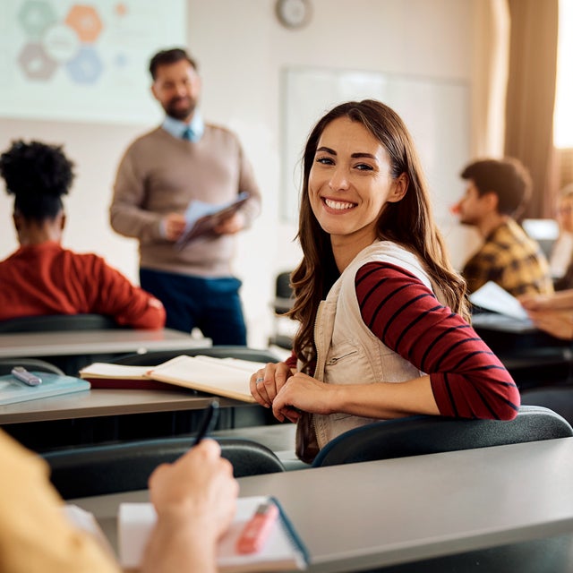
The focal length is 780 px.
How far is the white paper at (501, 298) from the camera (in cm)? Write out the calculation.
Edges: (468, 296), (528, 316)
Real size across the line of sight: about 25.1 cm
Size in pixels = sqrt((528 - 468)^2 + (316 - 296)^2) = 63 px
Depth = focal length * real size / size in pixels = 780 * 25.1 / 63 = 310.8 cm
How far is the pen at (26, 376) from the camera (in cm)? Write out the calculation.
Edges: (12, 369), (39, 384)
Real size across the line of sight: about 7.0 cm
Size in pixels = sqrt((39 - 12)^2 + (384 - 369)^2) = 31 px
Depth = focal length * real size / size in pixels = 780 * 7.0 / 31 = 176.1 cm
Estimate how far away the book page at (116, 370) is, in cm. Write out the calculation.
Edges: (80, 370), (148, 371)
Real size across the line of sight: about 16.1 cm
Size in pixels = sqrt((148 - 80)^2 + (371 - 370)^2) = 68 px
Depth = focal length * real size / size in pixels = 780 * 16.1 / 68 = 184.7 cm
